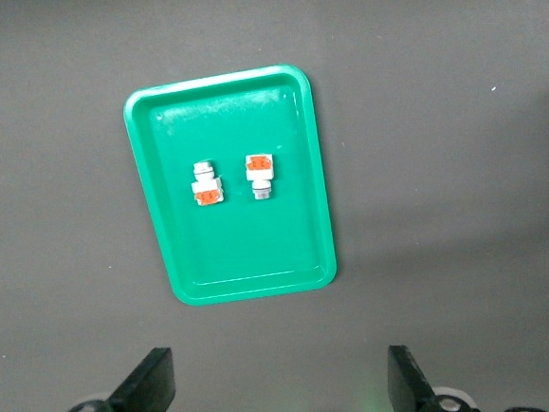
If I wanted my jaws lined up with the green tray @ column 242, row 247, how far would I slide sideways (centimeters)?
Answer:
Should be 9.2 cm left.
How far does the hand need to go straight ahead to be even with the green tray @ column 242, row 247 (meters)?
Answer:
Roughly 0.428 m.
